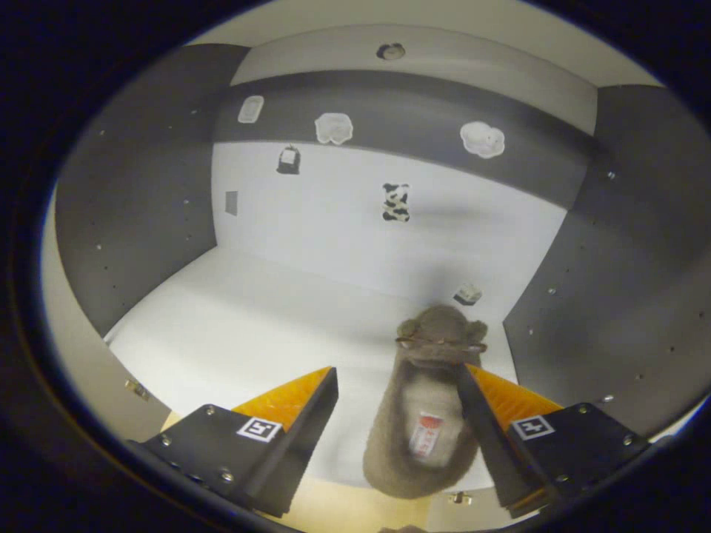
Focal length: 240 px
range delta the spot at x=371, y=197 minus the spot at x=578, y=271 (inches)	4
farther from viewpoint the spot at x=303, y=207 vs the spot at x=445, y=215	spot at x=303, y=207
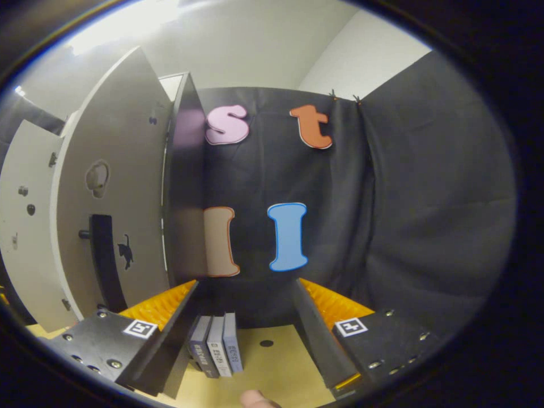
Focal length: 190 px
range delta the spot at x=348, y=157 minus the spot at x=145, y=234 (inches)	21
farther from viewpoint the spot at x=358, y=261 vs the spot at x=257, y=345	spot at x=358, y=261
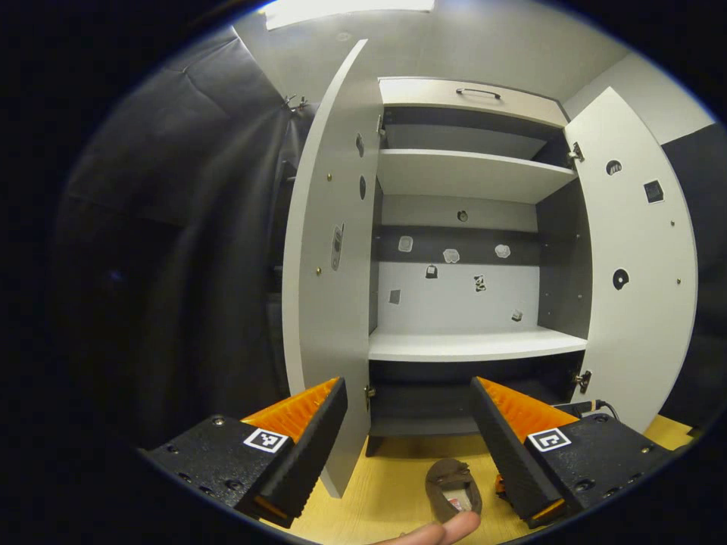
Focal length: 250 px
range delta the spot at x=462, y=265 minus the spot at x=573, y=309 (inches)	9
farther from viewpoint the spot at x=441, y=446 vs the spot at x=293, y=298	spot at x=441, y=446
